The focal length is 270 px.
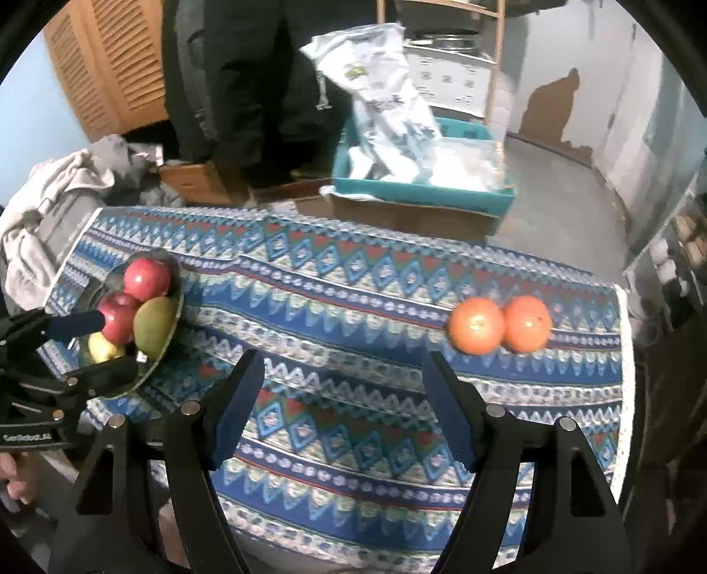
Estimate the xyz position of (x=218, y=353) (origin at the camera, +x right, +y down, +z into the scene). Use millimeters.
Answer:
(-141, 78, 282)

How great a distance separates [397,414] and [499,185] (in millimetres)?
419

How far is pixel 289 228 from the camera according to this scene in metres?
0.367

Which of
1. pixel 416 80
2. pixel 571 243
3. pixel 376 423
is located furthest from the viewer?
pixel 571 243

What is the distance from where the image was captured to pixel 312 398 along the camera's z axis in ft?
0.901

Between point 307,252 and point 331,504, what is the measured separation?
11.85 inches

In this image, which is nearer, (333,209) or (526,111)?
(333,209)

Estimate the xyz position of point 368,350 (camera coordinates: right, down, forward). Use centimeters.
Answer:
(3.0, 7.3, 30.0)

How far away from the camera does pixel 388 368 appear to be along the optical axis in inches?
11.40

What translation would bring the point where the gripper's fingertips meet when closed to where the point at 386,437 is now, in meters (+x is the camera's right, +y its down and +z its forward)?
(0.045, 0.122, 0.121)

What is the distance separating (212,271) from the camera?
36.6cm

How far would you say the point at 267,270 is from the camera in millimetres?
338

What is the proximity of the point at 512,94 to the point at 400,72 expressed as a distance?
1.963 feet

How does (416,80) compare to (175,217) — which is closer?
(175,217)

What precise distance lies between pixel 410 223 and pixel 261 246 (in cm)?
30.9

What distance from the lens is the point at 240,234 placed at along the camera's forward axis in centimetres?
38.8

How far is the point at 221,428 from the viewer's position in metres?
0.067

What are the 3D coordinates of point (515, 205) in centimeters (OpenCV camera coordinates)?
(68.5, -31.6, 88.7)

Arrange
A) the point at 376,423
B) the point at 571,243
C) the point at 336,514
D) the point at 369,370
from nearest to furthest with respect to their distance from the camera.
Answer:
the point at 336,514 < the point at 376,423 < the point at 369,370 < the point at 571,243

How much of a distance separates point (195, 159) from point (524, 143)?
5.297 feet

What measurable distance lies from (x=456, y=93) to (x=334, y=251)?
54.3 cm

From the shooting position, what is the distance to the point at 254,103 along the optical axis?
0.472 metres

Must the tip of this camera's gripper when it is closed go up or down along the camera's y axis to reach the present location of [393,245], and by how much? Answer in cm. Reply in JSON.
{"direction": "up", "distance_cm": 8.7}

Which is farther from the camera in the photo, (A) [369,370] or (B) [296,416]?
(A) [369,370]

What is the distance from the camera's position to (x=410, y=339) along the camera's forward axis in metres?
0.304

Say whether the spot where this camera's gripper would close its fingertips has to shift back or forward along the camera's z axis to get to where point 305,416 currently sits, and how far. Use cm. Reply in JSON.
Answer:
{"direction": "forward", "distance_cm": 13.5}

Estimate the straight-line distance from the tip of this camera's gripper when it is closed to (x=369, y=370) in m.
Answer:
0.172
